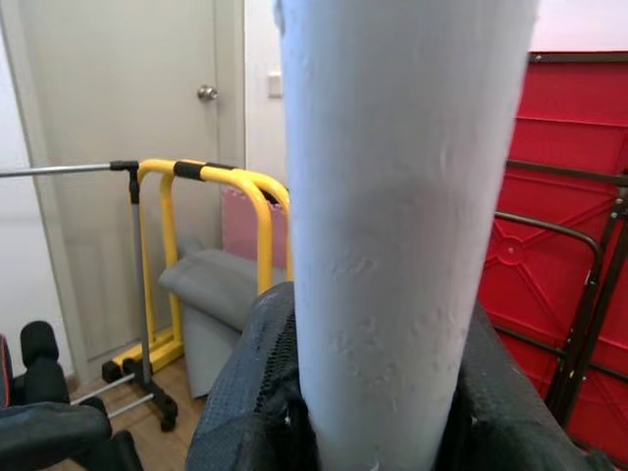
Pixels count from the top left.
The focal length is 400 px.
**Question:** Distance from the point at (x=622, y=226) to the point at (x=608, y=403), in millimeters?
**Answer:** 389 mm

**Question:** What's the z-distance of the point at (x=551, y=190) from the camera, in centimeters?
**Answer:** 82.0 cm

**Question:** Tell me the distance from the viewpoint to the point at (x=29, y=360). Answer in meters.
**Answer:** 0.733 m

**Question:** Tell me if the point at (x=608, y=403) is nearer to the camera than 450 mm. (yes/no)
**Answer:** no

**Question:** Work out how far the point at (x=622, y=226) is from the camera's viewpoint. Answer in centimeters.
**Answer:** 75.6 cm

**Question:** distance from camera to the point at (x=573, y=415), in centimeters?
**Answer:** 89.0 cm

